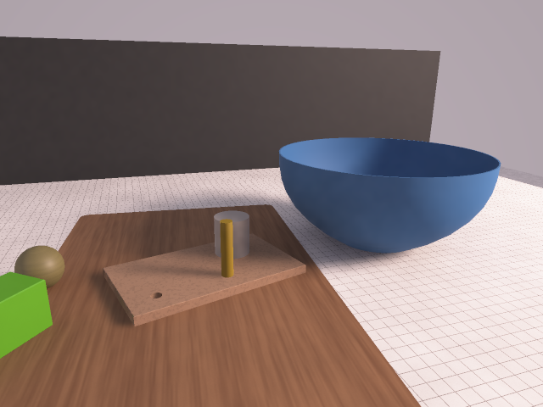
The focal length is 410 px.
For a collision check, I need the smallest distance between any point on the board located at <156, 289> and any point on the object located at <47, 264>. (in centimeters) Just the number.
3.6
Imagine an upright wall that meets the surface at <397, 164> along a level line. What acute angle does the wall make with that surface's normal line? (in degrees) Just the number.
72
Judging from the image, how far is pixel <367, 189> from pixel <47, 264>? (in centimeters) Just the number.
31.1
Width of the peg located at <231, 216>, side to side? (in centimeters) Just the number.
3.9
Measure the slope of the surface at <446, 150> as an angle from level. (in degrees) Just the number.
88
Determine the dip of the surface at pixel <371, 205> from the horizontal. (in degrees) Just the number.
77
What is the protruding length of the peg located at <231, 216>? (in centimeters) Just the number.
4.3
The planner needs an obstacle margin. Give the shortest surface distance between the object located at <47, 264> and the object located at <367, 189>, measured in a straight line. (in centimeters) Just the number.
24.7
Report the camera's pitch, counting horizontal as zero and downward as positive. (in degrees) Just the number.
17
